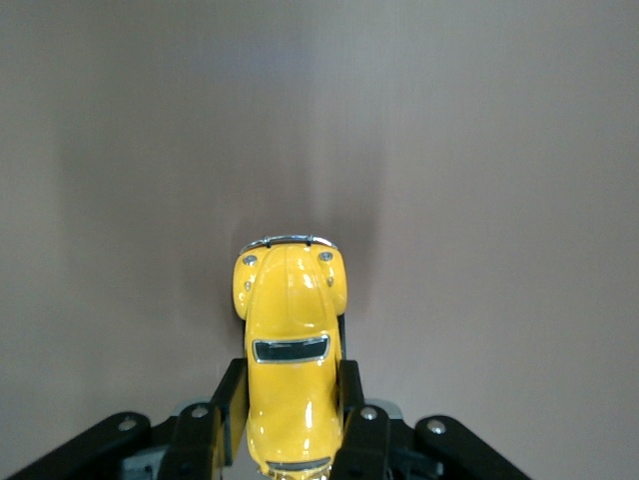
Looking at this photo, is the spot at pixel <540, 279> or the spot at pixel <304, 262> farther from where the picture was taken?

spot at pixel <540, 279>

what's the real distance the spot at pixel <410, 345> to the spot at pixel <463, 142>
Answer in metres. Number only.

0.097

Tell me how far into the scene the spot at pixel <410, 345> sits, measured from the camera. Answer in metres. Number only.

0.184

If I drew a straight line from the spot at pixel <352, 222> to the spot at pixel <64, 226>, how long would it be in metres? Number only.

0.127

